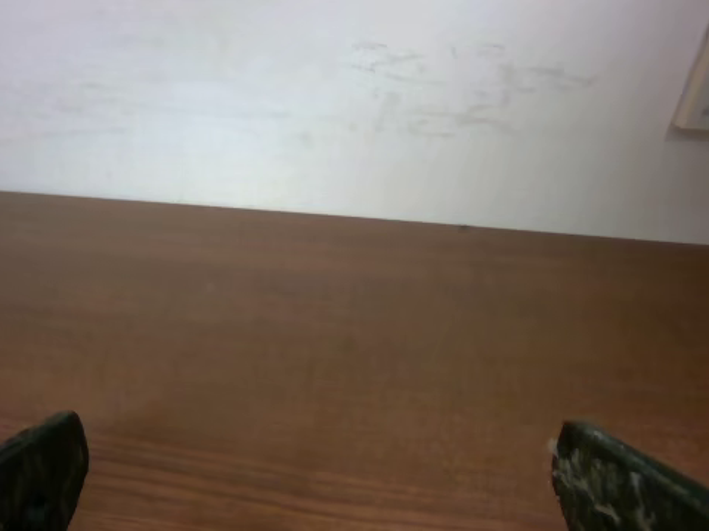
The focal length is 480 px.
Depth ordering question: the surface at (291, 307) in front of the surface at (644, 282) relative to the camera? yes
The white wall panel at (700, 106) and the surface at (21, 75): distance? Roughly is fine. approximately 80 cm
Give the depth of the white wall panel at (700, 106) relative to the camera. Roughly is fine. approximately 55 cm
For the log: distance between the surface at (644, 282) and the surface at (291, 307)? Roughly is fine. approximately 38 cm
What's the as-the-crow-flies distance from the surface at (570, 182) to the surface at (2, 162)? Roughly is fine. approximately 75 cm
How far away does the surface at (21, 75) sit from the point where this was shot? Roughly is fine. approximately 56 cm
